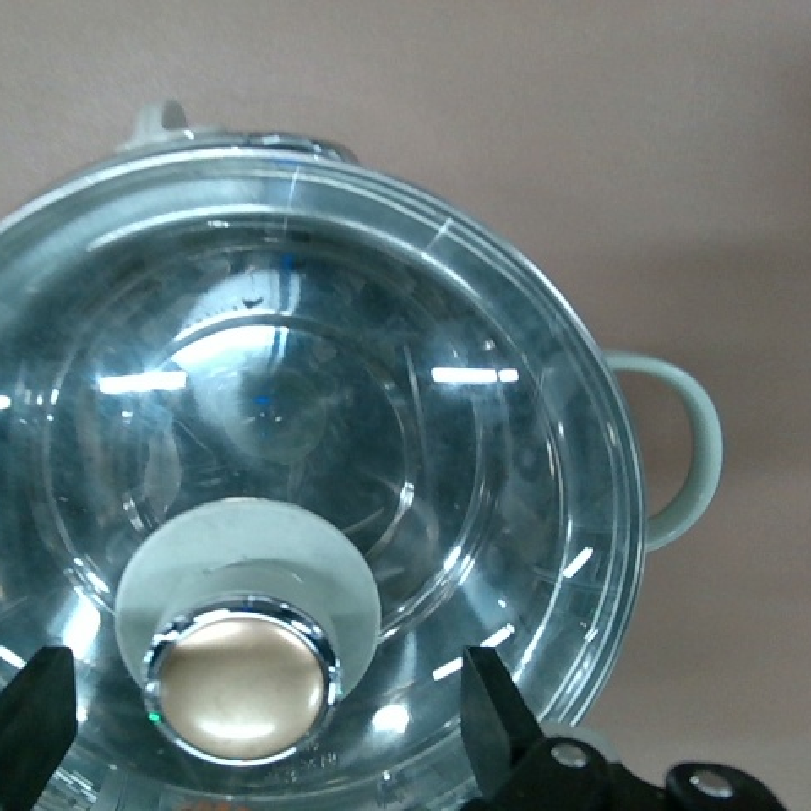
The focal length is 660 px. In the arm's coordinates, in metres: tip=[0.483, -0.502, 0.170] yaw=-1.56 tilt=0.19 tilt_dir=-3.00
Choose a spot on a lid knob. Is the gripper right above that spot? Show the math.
Lid knob: at (239, 680)
Spot straight below the gripper: (269, 660)
Offset right in the image ~ -0.006 m
Offset up in the image ~ 0.008 m (measured in the arm's xy plane; from this camera angle, the point appears below the landing spot)
Image right, in the arm's axes = (cos(yaw), sin(yaw)) = (cos(-1.56), sin(-1.56)) = (0.011, -1.000)
Image up, in the arm's axes = (-sin(yaw), cos(yaw)) = (1.000, 0.011)
Move = offset right * image right + offset up * image up = -0.006 * (0.011, -1.000) + 0.008 * (1.000, 0.011) = (0.008, 0.006) m
New position = tip + move = (0.483, -0.502) + (0.008, 0.006) = (0.491, -0.496) m
Length of the move = sqrt(0.008**2 + 0.006**2) = 0.010 m
Lined up (within 0.02 m)? 0.010 < 0.02, so yes
